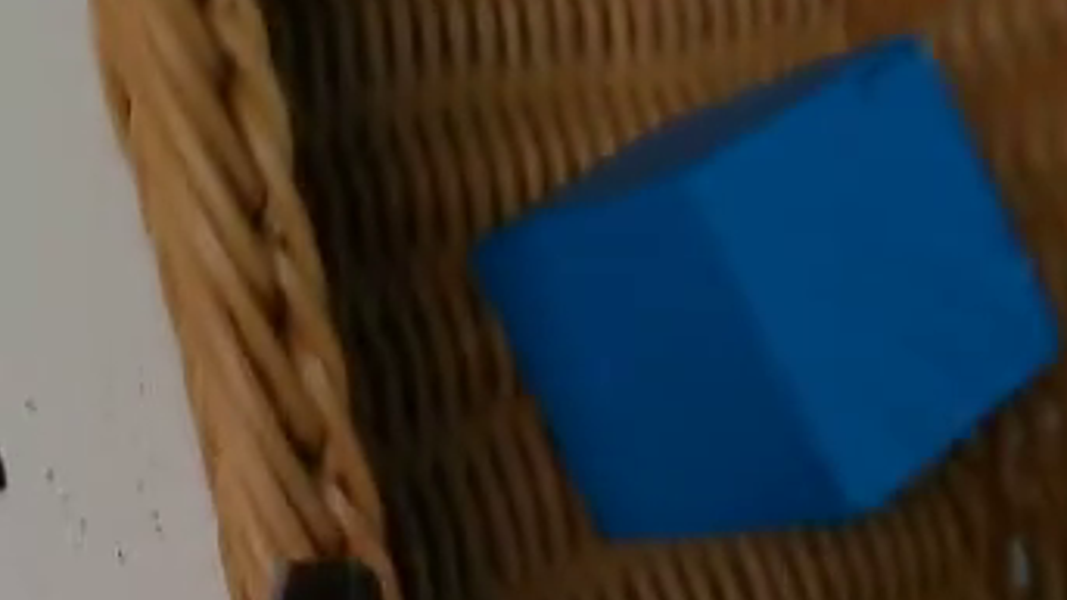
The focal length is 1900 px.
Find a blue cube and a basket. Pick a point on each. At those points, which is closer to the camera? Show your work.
Blue cube: pixel (763, 287), depth ~ 23.6 cm
Basket: pixel (225, 169), depth ~ 19.6 cm
Depths: 19.6 < 23.6
Closer to the camera: basket
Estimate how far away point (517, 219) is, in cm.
27.3
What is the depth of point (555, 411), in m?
0.271
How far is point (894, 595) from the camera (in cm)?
30.5
